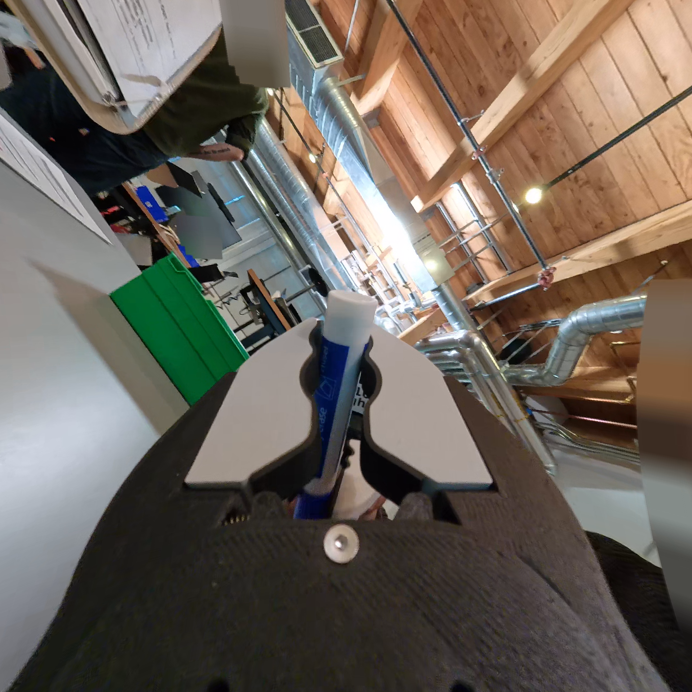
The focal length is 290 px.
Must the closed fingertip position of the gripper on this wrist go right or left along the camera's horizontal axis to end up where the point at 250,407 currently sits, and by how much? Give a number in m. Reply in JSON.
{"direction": "left", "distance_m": 0.025}

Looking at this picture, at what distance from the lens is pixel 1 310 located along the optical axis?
196 millimetres

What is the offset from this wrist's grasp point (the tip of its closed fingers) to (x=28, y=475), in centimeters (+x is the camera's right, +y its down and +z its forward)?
(-15.5, 7.3, -0.2)

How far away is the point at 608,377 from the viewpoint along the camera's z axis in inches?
105.29

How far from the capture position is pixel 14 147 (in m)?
0.424

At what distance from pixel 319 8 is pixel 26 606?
16.570 feet

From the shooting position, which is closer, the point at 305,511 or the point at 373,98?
the point at 305,511

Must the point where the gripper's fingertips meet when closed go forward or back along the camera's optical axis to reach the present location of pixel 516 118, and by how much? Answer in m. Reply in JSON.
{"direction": "forward", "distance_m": 2.080}

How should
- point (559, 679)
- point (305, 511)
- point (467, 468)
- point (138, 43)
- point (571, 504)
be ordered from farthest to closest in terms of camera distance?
point (571, 504) → point (138, 43) → point (305, 511) → point (467, 468) → point (559, 679)

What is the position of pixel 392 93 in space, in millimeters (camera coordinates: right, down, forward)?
(498, -2721, 3124)

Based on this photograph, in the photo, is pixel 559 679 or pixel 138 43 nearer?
pixel 559 679

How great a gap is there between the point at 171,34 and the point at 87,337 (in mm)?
339

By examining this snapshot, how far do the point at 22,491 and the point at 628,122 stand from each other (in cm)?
294.2

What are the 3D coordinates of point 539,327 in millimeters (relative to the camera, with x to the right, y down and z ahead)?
(2092, -205, 3146)

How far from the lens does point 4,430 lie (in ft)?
0.477

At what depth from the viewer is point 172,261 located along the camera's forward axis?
1.430ft

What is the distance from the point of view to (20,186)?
357mm

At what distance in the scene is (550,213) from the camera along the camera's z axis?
8.210ft

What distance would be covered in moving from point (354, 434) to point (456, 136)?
11.467ft

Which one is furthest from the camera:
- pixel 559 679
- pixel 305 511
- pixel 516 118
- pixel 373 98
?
pixel 373 98

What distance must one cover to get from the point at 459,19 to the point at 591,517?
4.195 m

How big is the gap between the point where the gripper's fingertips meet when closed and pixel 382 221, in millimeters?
3213

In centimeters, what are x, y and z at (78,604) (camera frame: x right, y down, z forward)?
(-4.3, 4.1, 4.6)

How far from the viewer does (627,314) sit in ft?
5.653

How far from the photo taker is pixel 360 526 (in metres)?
0.053

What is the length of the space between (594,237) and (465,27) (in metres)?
1.928

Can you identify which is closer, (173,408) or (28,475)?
(28,475)
